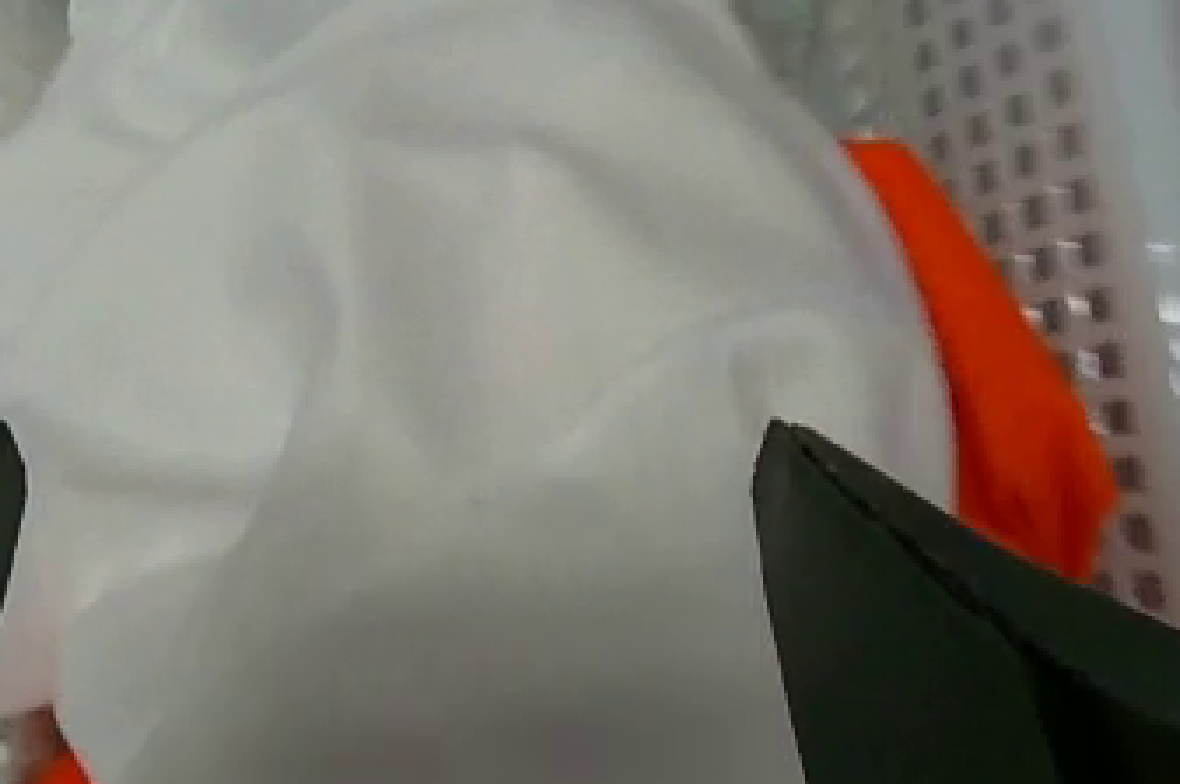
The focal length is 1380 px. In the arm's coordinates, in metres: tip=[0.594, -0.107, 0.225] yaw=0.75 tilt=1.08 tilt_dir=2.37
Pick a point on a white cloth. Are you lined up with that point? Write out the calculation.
White cloth: at (407, 260)
Going straight down, the gripper lands at: (444, 487)
Gap right in the picture ≈ -0.007 m
Gap up in the picture ≈ 0.038 m
Picture right, in the arm's axes = (cos(yaw), sin(yaw)) = (cos(0.75), sin(0.75)) = (0.732, 0.682)
Picture up, in the arm's axes = (-sin(yaw), cos(yaw)) = (-0.682, 0.732)
Move = gap right * picture right + gap up * picture up = -0.007 * (0.732, 0.682) + 0.038 * (-0.682, 0.732) = (-0.031, 0.023) m
Target = tip + move = (0.594, -0.107) + (-0.031, 0.023) = (0.563, -0.084) m
Length of the move = sqrt((-0.031)^2 + 0.023^2) = 0.039 m
Lined up (within 0.02 m)? 0.039 >= 0.02, so no
